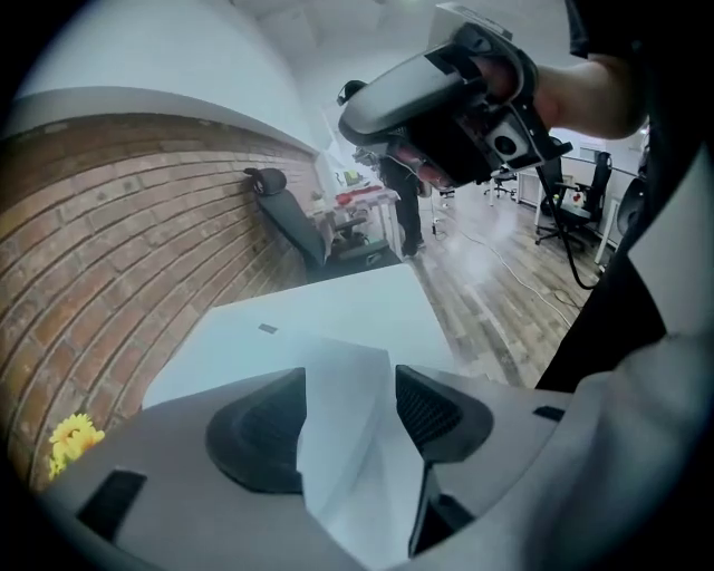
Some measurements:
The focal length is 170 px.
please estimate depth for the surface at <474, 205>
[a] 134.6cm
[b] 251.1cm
[b] 251.1cm
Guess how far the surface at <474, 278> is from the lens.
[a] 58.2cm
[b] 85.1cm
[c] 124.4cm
[c] 124.4cm
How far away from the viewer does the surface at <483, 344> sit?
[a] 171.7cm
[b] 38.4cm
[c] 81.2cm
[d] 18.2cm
[c] 81.2cm
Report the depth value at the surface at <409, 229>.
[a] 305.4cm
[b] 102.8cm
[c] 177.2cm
[c] 177.2cm
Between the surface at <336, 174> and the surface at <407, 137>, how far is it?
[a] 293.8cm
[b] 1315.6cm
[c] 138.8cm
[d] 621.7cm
[a] 293.8cm
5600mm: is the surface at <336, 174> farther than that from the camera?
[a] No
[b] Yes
[a] No
